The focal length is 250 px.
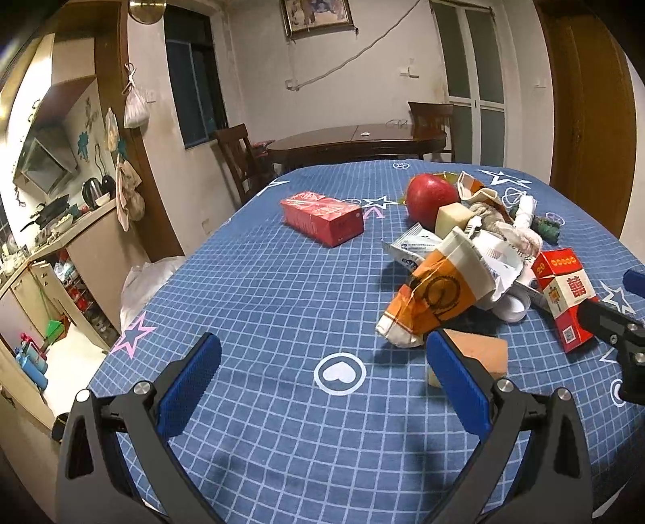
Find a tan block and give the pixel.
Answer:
(480, 354)

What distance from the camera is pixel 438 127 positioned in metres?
1.782

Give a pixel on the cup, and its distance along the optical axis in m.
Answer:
[433, 296], 0.147 m

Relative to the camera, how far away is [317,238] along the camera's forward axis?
32.9cm

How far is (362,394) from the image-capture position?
14.9 cm

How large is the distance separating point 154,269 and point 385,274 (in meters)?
1.482

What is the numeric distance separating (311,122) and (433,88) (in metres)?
1.189

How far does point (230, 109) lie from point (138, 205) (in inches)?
57.16

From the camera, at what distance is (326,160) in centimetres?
109.5

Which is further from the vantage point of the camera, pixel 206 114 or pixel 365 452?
pixel 206 114

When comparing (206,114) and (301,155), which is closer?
(301,155)

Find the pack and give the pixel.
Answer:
(564, 298)

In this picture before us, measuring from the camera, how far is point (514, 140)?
1.687m

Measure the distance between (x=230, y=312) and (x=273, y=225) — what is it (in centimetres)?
20.0

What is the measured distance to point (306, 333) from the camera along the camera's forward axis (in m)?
0.202

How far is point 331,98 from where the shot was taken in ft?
6.059

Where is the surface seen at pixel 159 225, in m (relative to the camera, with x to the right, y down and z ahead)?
(-1.004, -0.253, 1.239)

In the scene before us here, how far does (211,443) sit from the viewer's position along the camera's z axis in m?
0.124

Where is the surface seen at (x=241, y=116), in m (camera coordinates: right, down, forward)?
(-0.817, -1.474, 2.001)

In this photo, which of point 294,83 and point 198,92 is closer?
point 198,92
